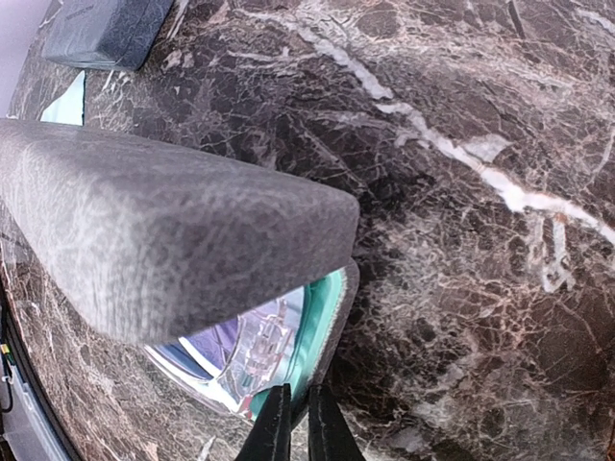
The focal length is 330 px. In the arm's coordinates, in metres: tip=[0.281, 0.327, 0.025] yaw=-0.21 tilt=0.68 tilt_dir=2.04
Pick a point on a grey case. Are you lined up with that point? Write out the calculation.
Grey case: pixel (163, 239)
Where the gripper would land, going straight down: (299, 398)
Error right in the image ≈ 0.019 m, ignoring height (the point only appears left of the landing spot because of the viewpoint)
Error up in the image ≈ 0.047 m
Image right, in the arm's axes = (cos(yaw), sin(yaw)) = (cos(-0.21), sin(-0.21)) = (0.978, -0.208)
Image up, in the arm's axes = (-sin(yaw), cos(yaw)) = (0.208, 0.978)
Move = error right × image right + error up × image up = 0.019 × (0.978, -0.208) + 0.047 × (0.208, 0.978) = (0.028, 0.042) m
Target = tip + move = (0.281, 0.327) + (0.028, 0.042) = (0.309, 0.369) m
Length of the move = √(0.028² + 0.042²) = 0.050 m
Lined up (within 0.02 m)? 0.050 ≥ 0.02, so no
